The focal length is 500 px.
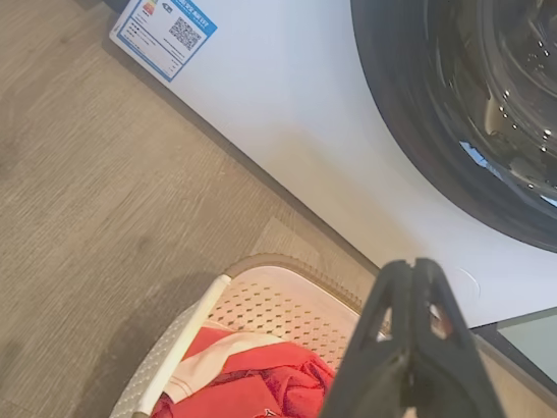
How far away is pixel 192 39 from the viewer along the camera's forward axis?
544 mm

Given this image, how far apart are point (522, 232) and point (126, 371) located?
1.310 ft

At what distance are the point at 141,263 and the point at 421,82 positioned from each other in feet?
1.076

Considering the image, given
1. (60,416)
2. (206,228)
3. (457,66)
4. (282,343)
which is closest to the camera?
(457,66)

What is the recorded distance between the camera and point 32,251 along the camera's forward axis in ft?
1.664

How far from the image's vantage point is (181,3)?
1.703 ft

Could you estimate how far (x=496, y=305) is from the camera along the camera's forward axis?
65.3 centimetres

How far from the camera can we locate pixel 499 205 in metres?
0.468

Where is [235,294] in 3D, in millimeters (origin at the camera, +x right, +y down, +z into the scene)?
(-38, 80, 500)

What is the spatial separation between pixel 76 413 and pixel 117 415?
0.079 metres

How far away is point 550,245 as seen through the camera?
47.2 centimetres

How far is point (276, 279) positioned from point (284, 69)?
0.207 meters

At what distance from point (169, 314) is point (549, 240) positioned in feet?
1.287

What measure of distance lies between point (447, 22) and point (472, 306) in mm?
433

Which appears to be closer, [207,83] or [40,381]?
[40,381]

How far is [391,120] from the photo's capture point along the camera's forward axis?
1.497 feet

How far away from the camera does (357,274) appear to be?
70.8 centimetres

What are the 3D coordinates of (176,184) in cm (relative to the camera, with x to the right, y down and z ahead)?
(-10.8, -2.8, 61.1)

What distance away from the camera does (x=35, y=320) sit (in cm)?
48.5

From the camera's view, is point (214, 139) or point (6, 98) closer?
point (6, 98)

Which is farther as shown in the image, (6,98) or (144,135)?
(144,135)

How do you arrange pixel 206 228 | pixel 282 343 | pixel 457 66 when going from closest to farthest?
pixel 457 66 → pixel 282 343 → pixel 206 228

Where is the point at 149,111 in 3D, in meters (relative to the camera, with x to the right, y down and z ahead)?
(-0.140, -0.110, 0.626)
